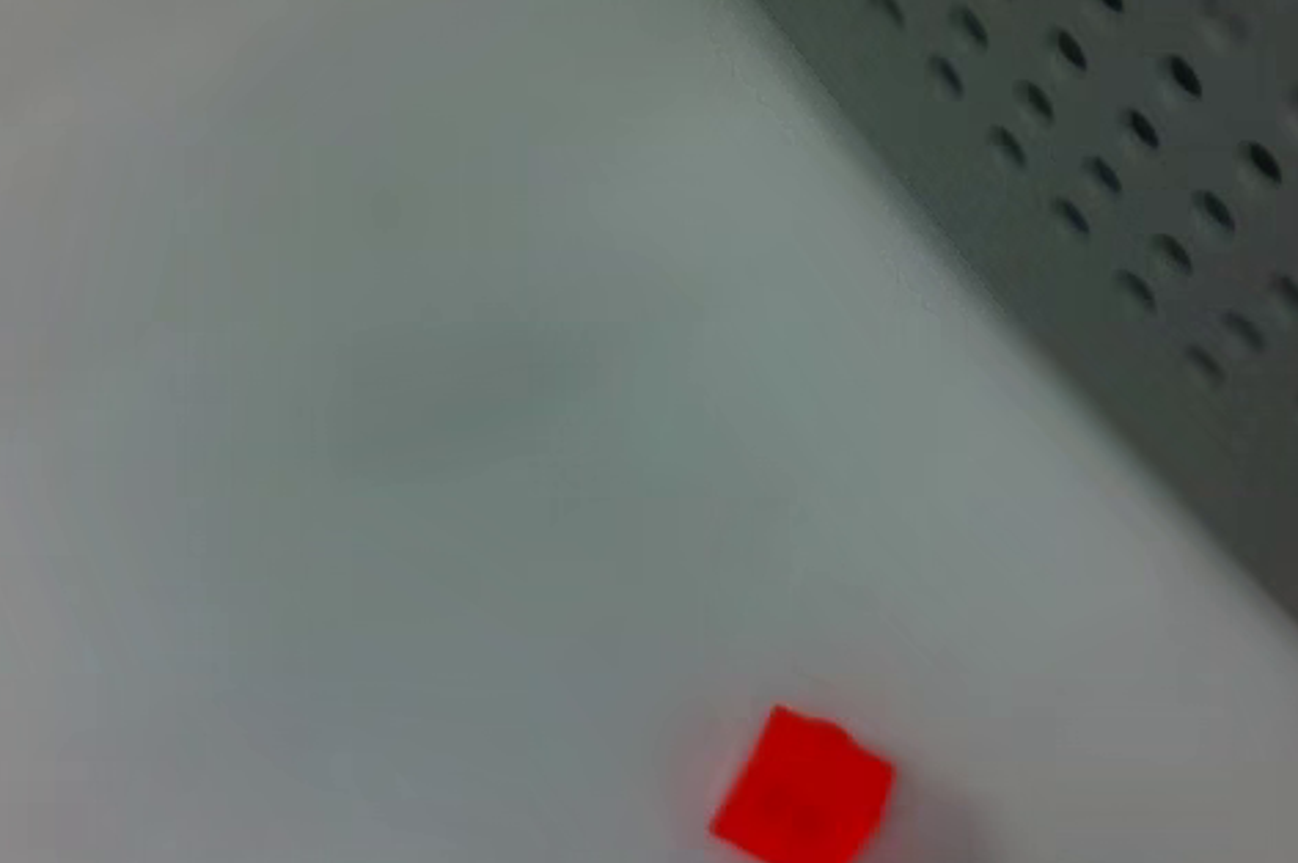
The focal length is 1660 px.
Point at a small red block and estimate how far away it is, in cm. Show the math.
Pixel: (807, 798)
Endpoints: (746, 764), (873, 834)
Size in pixels = √((873 − 746)² + (834 − 764)²) = 145 px
Real size ≈ 1.7 cm
Distance from the camera = focal length × real size ÷ size in pixels = 1660 × 1.7 ÷ 145 = 19.5 cm
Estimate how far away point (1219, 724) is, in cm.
20.7
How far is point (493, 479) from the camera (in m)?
0.215
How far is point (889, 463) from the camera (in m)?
0.216
